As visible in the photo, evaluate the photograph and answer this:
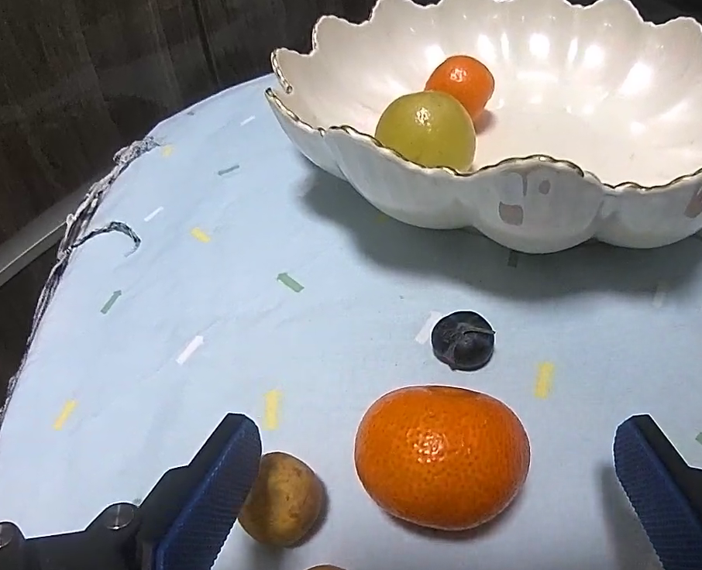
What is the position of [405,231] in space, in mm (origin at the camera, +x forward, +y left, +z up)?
(218, -25, 25)

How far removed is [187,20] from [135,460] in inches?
16.85

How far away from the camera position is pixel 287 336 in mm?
185

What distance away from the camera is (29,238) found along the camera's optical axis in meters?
0.41

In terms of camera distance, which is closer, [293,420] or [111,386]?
[293,420]

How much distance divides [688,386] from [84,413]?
0.768 feet

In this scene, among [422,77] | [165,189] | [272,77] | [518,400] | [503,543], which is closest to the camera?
[503,543]

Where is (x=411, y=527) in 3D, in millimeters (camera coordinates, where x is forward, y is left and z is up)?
(125, -15, -71)

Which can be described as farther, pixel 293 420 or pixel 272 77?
pixel 272 77

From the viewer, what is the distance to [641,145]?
234 mm

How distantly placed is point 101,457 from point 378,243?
15.0cm

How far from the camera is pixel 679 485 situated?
66 mm

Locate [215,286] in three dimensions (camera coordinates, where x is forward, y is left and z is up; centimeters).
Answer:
(21.3, 6.2, 0.0)

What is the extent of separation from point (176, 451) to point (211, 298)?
0.07m

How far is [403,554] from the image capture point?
0.394 ft

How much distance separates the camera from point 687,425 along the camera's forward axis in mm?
124

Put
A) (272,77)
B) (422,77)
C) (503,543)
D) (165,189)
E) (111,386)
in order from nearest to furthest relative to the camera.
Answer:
(503,543) → (111,386) → (165,189) → (422,77) → (272,77)

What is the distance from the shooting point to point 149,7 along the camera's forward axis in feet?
1.25

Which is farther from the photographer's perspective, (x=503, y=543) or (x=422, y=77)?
(x=422, y=77)

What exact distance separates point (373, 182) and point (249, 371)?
0.08 meters

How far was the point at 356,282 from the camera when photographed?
0.20 meters

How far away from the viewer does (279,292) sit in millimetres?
203

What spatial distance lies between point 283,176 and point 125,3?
29.1 cm
